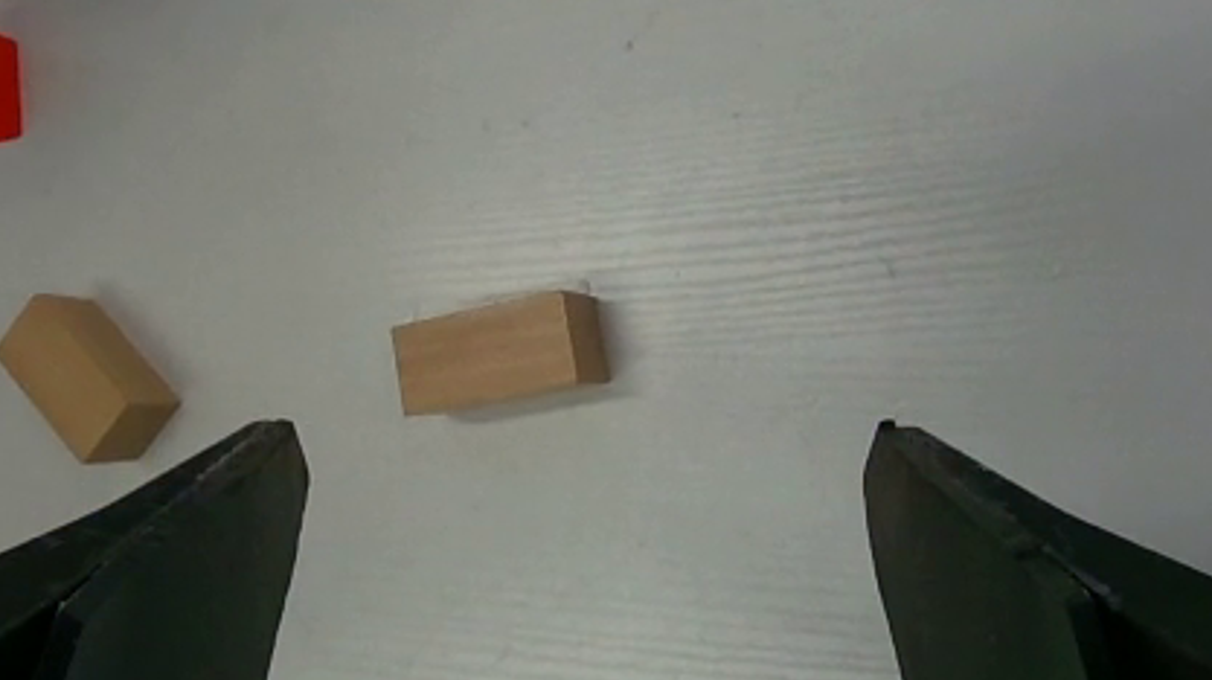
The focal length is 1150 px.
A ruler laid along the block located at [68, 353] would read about 2 in.
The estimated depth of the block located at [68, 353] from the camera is 13 in.
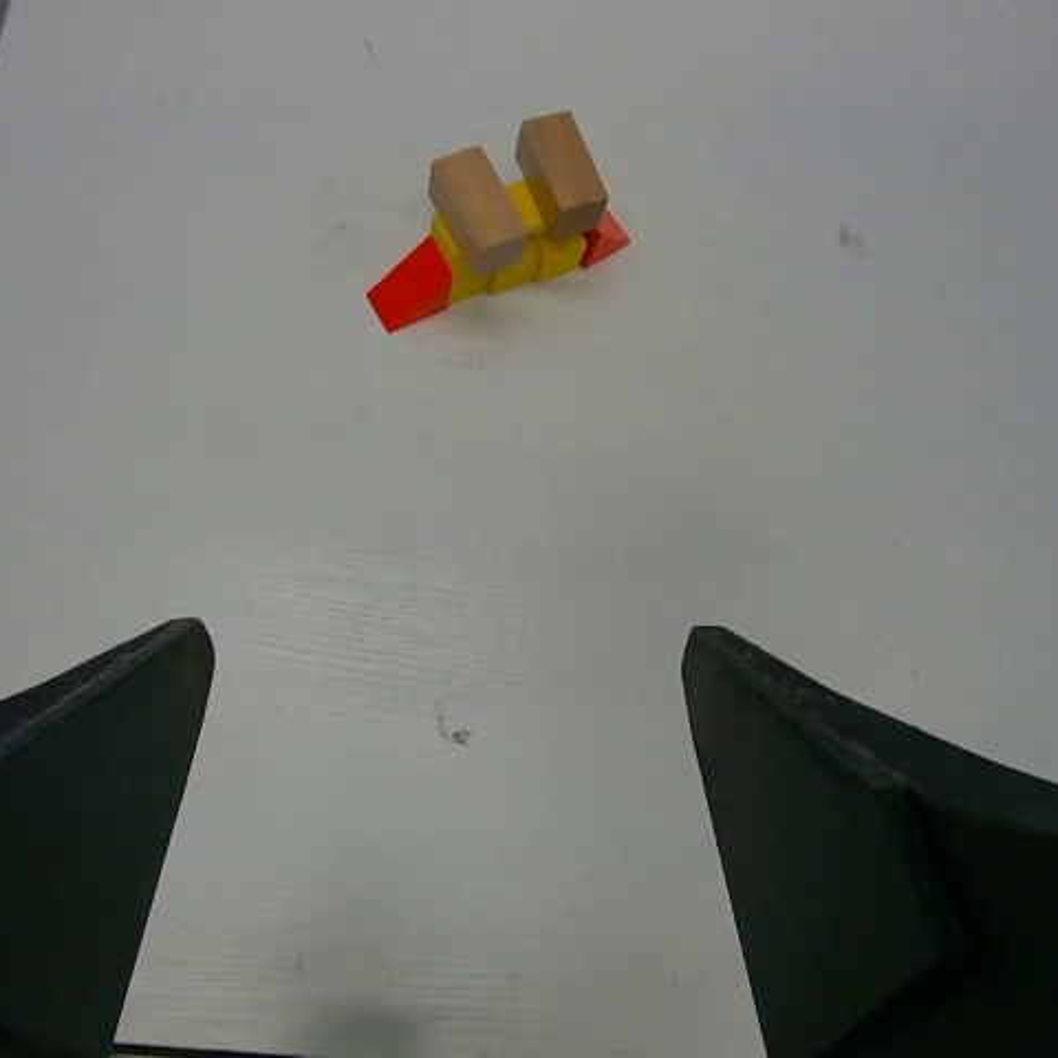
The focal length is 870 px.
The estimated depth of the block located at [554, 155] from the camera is 15 in.
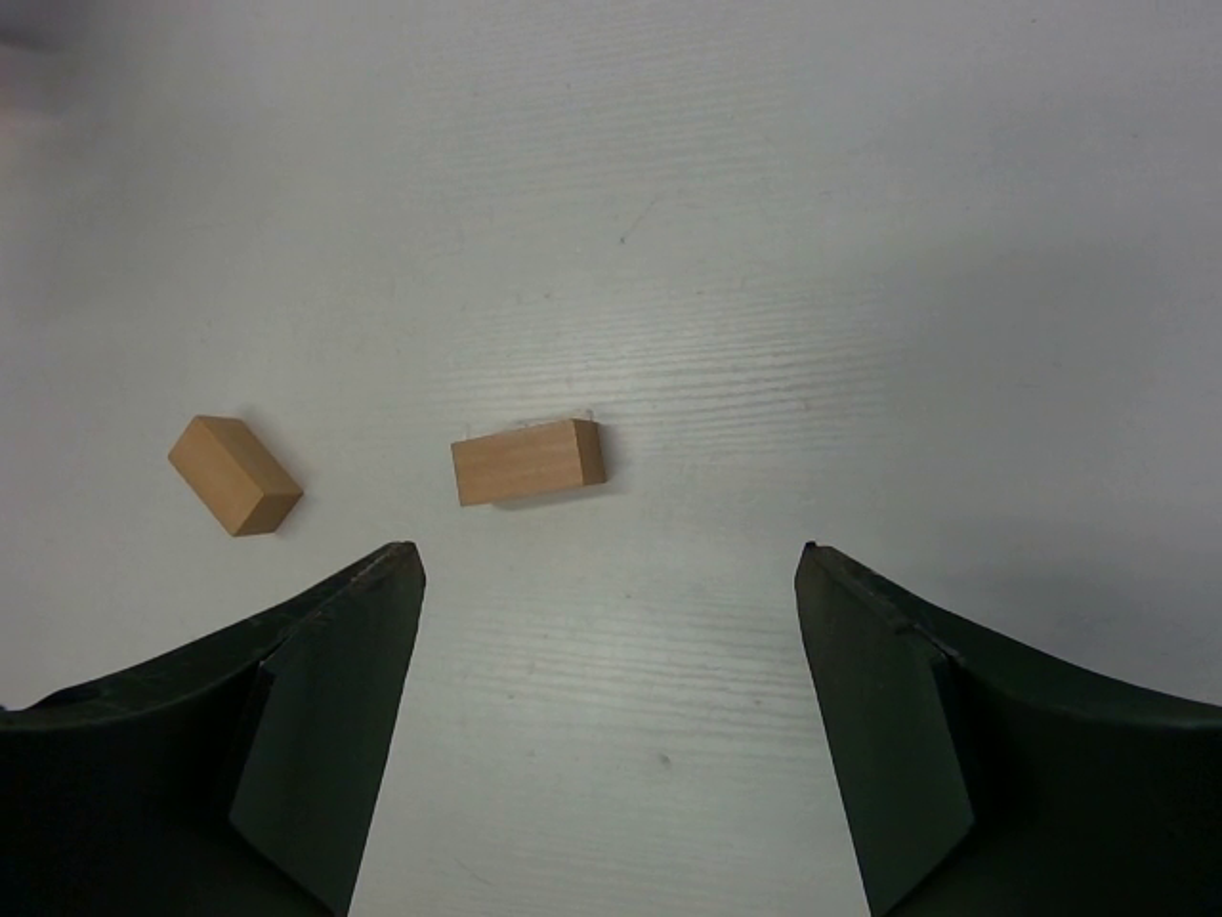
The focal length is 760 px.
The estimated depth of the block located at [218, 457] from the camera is 12 in.
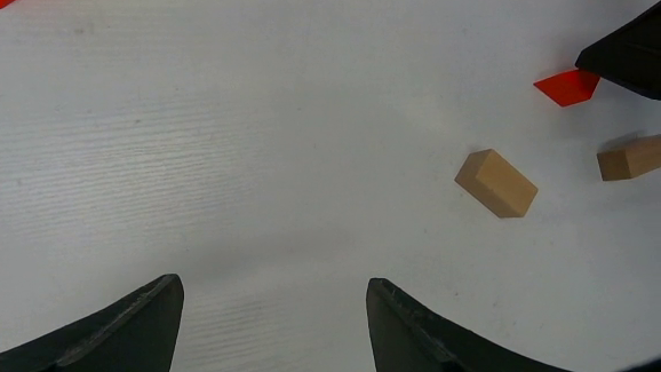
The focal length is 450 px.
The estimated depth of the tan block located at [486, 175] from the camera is 12 in.
